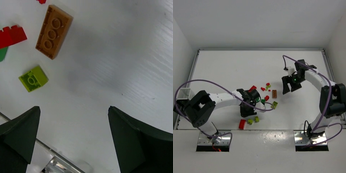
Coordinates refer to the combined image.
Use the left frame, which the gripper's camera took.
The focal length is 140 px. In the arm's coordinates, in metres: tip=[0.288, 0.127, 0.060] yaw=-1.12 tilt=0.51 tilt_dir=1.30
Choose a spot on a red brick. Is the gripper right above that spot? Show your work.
Red brick: pixel (11, 36)
Going straight down, the gripper lands at: (94, 78)
Error right in the image ≈ -0.114 m
Error up in the image ≈ 0.058 m
Image right, in the arm's axes = (cos(yaw), sin(yaw)) = (cos(-1.12), sin(-1.12)) = (0.436, -0.900)
Image up, in the arm's axes = (-sin(yaw), cos(yaw)) = (0.900, 0.436)
Move = error right × image right + error up × image up = -0.114 × (0.436, -0.900) + 0.058 × (0.900, 0.436) = (0.002, 0.128) m
Goal = tip + move = (0.288, 0.127) + (0.002, 0.128) = (0.290, 0.255) m
Length of the move = √(0.002² + 0.128²) = 0.128 m
Lined up (within 0.02 m)? 0.128 ≥ 0.02, so no
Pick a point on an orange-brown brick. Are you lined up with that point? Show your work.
Orange-brown brick: pixel (53, 31)
Going straight down, the gripper lands at: (94, 78)
Error right in the image ≈ -0.057 m
Error up in the image ≈ 0.063 m
Image right, in the arm's axes = (cos(yaw), sin(yaw)) = (cos(-1.12), sin(-1.12)) = (0.436, -0.900)
Image up, in the arm's axes = (-sin(yaw), cos(yaw)) = (0.900, 0.436)
Move = error right × image right + error up × image up = -0.057 × (0.436, -0.900) + 0.063 × (0.900, 0.436) = (0.032, 0.079) m
Goal = tip + move = (0.288, 0.127) + (0.032, 0.079) = (0.320, 0.206) m
Length of the move = √(0.032² + 0.079²) = 0.085 m
Lined up (within 0.02 m)? 0.085 ≥ 0.02, so no
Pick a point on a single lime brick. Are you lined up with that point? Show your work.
Single lime brick: pixel (33, 78)
Going straight down, the gripper lands at: (94, 78)
Error right in the image ≈ -0.095 m
Error up in the image ≈ -0.007 m
Image right, in the arm's axes = (cos(yaw), sin(yaw)) = (cos(-1.12), sin(-1.12)) = (0.436, -0.900)
Image up, in the arm's axes = (-sin(yaw), cos(yaw)) = (0.900, 0.436)
Move = error right × image right + error up × image up = -0.095 × (0.436, -0.900) + (-0.007) × (0.900, 0.436) = (-0.048, 0.082) m
Goal = tip + move = (0.288, 0.127) + (-0.048, 0.082) = (0.240, 0.209) m
Length of the move = √((-0.048)² + 0.082²) = 0.095 m
Lined up (within 0.02 m)? 0.095 ≥ 0.02, so no
